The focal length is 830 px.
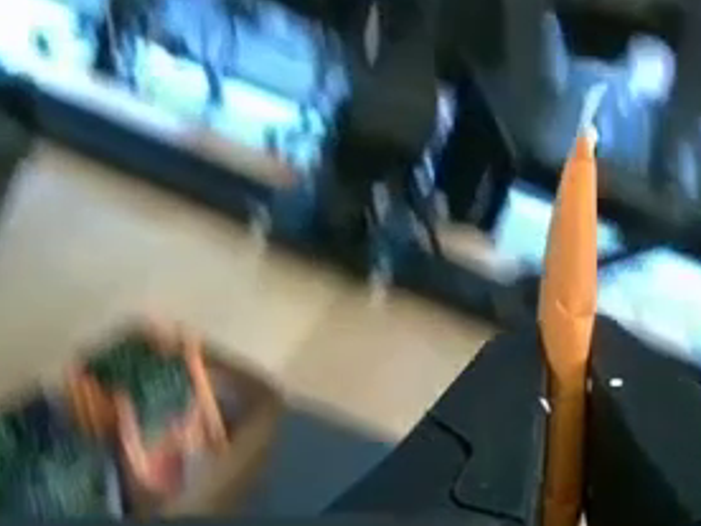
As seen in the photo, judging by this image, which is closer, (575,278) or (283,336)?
(575,278)

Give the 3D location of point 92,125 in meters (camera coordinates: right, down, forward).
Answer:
(-0.223, -0.123, 0.765)

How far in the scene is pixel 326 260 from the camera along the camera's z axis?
27.32 inches

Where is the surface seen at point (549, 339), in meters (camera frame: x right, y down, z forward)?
(0.023, 0.009, 0.092)

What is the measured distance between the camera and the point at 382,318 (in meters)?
0.649

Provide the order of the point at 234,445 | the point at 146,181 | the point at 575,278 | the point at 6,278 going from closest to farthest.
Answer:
the point at 575,278
the point at 234,445
the point at 6,278
the point at 146,181

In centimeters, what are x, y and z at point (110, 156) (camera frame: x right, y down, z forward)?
(-19.8, -9.2, 73.2)

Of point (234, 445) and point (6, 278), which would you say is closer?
point (234, 445)

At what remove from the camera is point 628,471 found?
0.075 m

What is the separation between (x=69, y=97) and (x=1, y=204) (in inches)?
11.31

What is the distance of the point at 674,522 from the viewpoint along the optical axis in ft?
0.206

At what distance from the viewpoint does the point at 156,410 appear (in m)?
0.392

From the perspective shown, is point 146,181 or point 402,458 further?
point 146,181

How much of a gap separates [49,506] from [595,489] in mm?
294

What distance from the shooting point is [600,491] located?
85 mm

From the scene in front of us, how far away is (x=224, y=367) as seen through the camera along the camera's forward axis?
0.431 metres

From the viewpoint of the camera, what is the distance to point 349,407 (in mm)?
542

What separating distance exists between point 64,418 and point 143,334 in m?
0.063

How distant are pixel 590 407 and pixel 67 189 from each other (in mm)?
643

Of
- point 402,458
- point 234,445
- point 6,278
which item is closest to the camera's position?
point 402,458

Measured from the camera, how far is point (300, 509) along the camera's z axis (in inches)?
17.93

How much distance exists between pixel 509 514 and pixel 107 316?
522 mm

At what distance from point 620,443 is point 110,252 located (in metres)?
0.575
